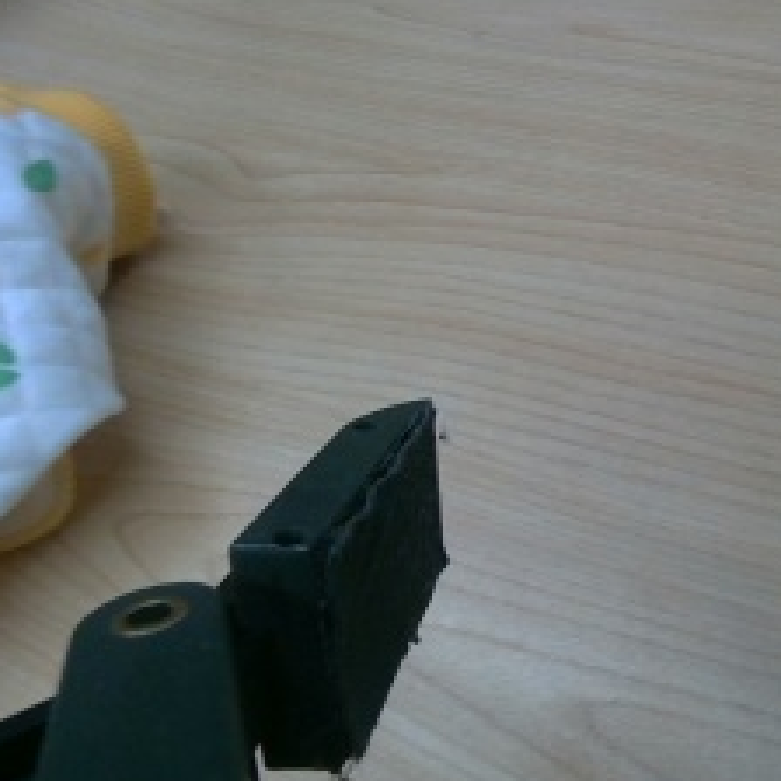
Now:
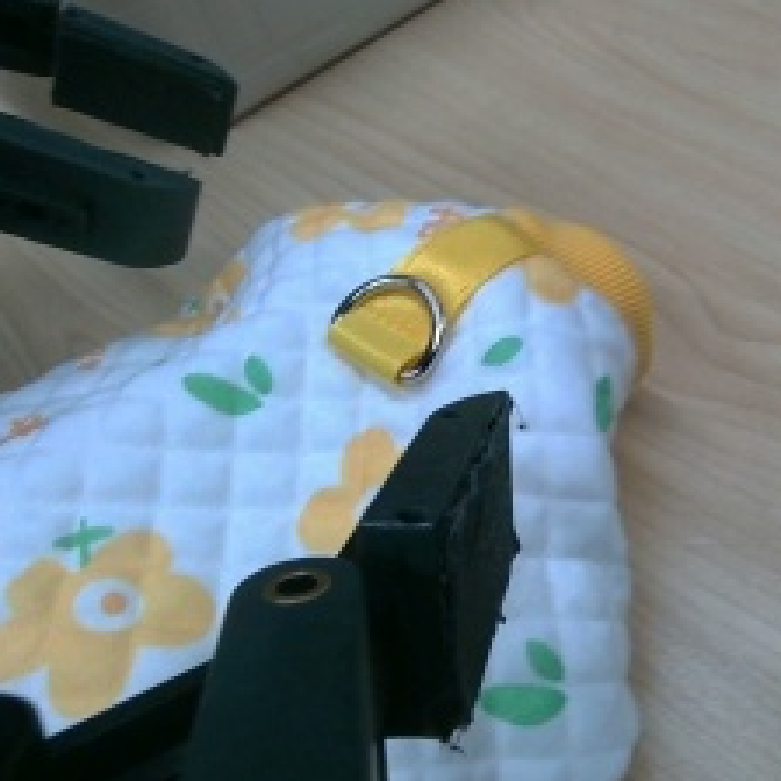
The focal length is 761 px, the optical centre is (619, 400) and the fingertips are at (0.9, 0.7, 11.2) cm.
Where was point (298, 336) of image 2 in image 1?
out of view
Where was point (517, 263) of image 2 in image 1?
out of view
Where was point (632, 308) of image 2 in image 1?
[114, 146]
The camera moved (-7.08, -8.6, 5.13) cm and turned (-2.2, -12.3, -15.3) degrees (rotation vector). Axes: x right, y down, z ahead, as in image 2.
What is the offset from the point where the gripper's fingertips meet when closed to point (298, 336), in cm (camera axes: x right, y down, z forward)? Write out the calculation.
Same point in image 1: out of view, so can't triangulate
Estimated depth ≈ 14.5 cm
Right of the camera = (x - centre x) * depth / focal length = (298 - 619) * 14.5 / 761 = -6.1 cm
Down from the camera = (y - centre y) * depth / focal length = (336 - 400) * 14.5 / 761 = -1.2 cm
From the fingertips = (right, down, depth) - fingertips = (-6.1, -1.2, 14.5) - (0.9, 0.7, 11.2) = (-7.0, -1.9, 3.3) cm
Would closing now pinch that exact spot? no
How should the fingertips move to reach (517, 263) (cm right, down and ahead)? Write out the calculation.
Same point in image 1: out of view, so can't triangulate
Estimated depth ≈ 14.8 cm
Right of the camera = (x - centre x) * depth / focal length = (517 - 619) * 14.8 / 761 = -2.0 cm
Down from the camera = (y - centre y) * depth / focal length = (263 - 400) * 14.8 / 761 = -2.7 cm
From the fingertips = (right, down, depth) - fingertips = (-2.0, -2.7, 14.8) - (0.9, 0.7, 11.2) = (-2.9, -3.4, 3.6) cm
Would closing now pinch that exact spot? no
